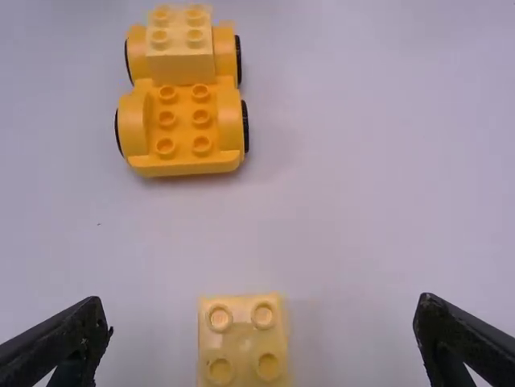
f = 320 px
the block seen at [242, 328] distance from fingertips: 1 inch
